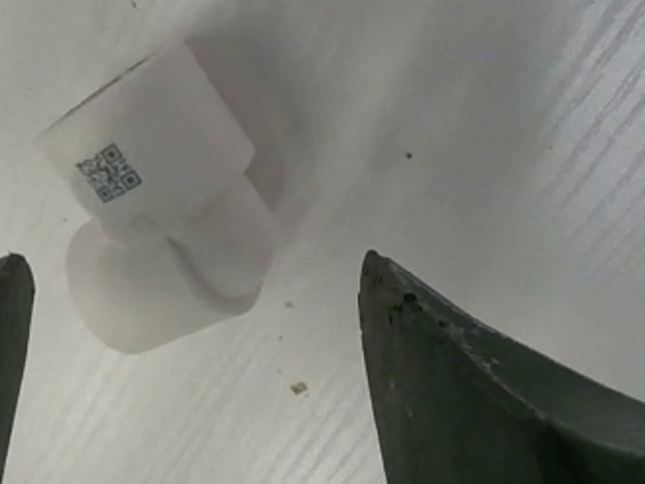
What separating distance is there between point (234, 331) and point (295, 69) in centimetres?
7.4

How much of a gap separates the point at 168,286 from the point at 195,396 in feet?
0.22

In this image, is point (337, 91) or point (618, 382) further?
point (618, 382)

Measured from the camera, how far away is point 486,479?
89 millimetres

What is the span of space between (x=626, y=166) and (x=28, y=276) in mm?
121

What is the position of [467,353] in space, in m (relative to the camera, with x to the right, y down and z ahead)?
(0.018, 0.014, 0.101)

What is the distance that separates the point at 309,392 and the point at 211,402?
2.9 cm

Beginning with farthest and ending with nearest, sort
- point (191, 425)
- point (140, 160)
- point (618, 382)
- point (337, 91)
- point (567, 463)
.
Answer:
point (191, 425), point (618, 382), point (337, 91), point (140, 160), point (567, 463)

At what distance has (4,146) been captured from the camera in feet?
0.62

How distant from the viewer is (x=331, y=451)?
0.22 m

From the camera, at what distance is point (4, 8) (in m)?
0.17

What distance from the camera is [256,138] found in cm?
17.5

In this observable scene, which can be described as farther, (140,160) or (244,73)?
(244,73)

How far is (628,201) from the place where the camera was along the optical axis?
0.552 ft

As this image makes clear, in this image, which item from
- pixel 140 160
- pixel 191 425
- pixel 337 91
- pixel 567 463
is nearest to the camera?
pixel 567 463

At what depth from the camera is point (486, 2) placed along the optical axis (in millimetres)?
152

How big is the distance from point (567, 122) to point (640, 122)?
0.044 ft

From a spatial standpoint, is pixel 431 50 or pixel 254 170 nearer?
pixel 431 50

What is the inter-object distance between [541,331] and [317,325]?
0.05 m

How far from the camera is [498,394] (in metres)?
0.09

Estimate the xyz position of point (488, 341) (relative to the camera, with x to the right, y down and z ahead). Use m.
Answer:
(0.021, 0.013, 0.107)

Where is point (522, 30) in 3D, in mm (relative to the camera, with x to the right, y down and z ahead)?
(39, -42, 154)

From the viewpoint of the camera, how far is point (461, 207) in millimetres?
175
